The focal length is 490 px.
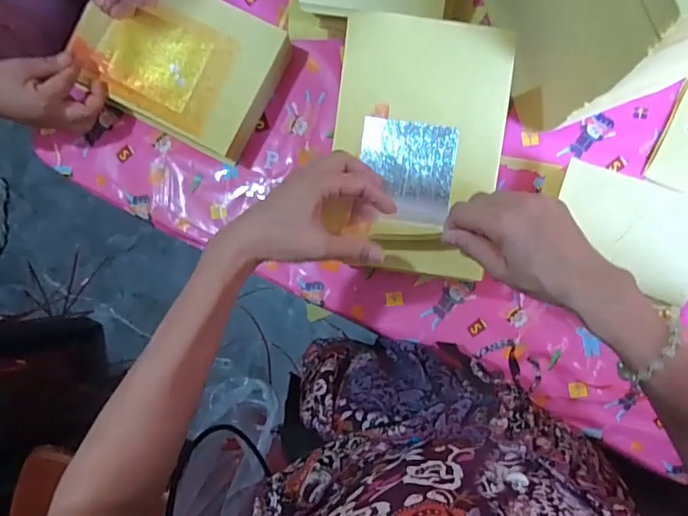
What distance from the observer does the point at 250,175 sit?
650 mm

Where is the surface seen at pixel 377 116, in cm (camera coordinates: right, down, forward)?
(3.3, -13.7, 48.6)

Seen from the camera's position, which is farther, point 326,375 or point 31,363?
point 31,363

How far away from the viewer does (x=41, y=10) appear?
0.68 meters

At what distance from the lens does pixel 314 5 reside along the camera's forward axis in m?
0.57

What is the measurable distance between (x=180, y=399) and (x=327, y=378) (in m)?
0.17

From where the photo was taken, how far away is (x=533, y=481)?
0.946ft

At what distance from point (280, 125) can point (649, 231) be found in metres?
0.45

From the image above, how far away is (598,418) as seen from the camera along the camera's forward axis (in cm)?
57.4

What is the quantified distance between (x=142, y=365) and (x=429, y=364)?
10.19 inches

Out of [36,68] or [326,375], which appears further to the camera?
[36,68]

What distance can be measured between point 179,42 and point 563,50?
1.435 feet

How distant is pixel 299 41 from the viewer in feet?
2.09

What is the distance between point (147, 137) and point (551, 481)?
60.3 cm

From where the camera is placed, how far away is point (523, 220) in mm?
360

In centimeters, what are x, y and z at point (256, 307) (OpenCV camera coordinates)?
(-24.4, 14.2, 141.1)

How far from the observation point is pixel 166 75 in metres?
0.61

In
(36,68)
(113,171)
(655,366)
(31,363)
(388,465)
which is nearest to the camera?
(388,465)

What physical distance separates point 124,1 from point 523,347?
2.037 feet

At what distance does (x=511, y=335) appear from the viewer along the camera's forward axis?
0.59 meters

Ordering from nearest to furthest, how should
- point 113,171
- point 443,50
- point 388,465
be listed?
1. point 388,465
2. point 443,50
3. point 113,171

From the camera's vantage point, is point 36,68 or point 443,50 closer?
point 443,50

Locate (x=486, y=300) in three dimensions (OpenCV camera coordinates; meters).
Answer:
(0.177, 0.053, 0.597)
